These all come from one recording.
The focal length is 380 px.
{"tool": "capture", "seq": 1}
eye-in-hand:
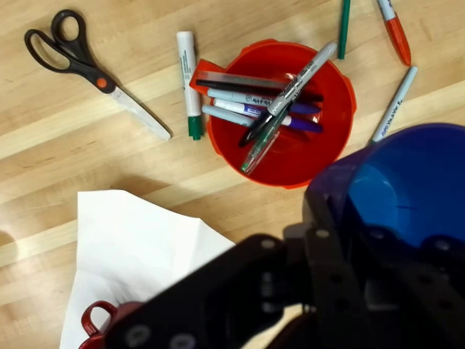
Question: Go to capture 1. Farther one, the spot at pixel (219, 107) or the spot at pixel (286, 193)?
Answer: The spot at pixel (286, 193) is more distant.

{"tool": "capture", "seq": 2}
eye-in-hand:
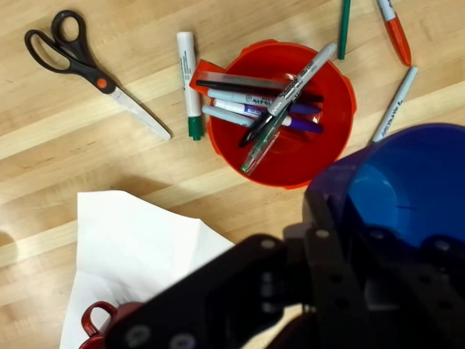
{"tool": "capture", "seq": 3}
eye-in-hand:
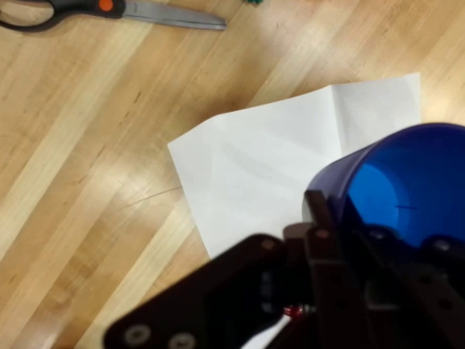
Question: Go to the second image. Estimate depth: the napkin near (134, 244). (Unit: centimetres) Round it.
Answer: 48 cm or so.

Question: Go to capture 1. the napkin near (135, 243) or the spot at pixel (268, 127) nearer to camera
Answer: Should be the spot at pixel (268, 127).

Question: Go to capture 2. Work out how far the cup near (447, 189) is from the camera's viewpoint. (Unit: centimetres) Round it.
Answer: About 19 cm.

